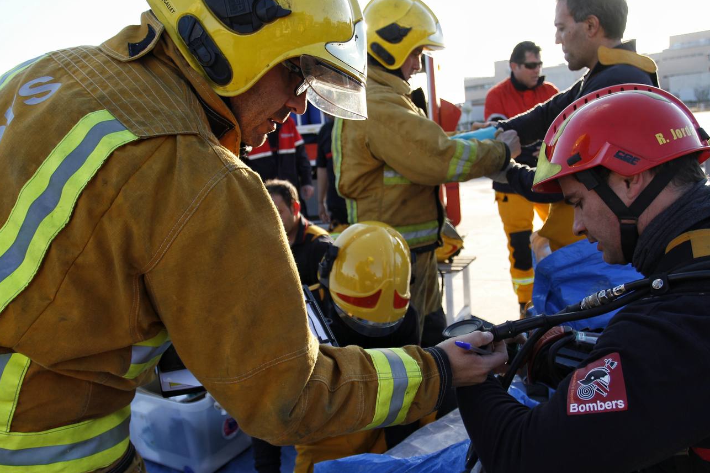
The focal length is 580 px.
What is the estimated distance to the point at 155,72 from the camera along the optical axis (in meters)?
1.32

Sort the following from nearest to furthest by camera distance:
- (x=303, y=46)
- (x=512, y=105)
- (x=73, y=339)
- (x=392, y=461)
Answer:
1. (x=73, y=339)
2. (x=303, y=46)
3. (x=392, y=461)
4. (x=512, y=105)

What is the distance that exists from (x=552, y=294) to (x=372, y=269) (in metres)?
0.90

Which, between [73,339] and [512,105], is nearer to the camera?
[73,339]

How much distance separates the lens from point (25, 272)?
1100 mm

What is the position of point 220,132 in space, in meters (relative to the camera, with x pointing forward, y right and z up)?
(1.50, -0.35, 0.27)

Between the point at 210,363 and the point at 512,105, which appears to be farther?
the point at 512,105

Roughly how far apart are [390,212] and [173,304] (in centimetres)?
255

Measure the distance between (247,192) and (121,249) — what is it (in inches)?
10.6

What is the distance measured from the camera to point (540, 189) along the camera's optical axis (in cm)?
190

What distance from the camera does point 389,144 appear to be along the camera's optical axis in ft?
11.1

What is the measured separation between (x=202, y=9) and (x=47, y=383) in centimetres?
90

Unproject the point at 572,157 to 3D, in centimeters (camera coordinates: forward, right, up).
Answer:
(165, 62, 23)

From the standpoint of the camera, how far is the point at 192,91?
1.38m

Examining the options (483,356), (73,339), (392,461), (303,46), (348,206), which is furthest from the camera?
(348,206)

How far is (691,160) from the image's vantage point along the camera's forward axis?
159cm

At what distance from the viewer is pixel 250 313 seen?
3.90 feet

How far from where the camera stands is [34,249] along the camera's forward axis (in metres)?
1.10

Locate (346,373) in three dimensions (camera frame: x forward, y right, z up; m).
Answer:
(1.40, -0.02, -0.33)

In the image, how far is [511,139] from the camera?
355cm

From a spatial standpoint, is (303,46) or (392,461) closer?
(303,46)

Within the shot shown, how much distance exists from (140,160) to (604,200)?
124 centimetres

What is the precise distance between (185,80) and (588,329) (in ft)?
5.75
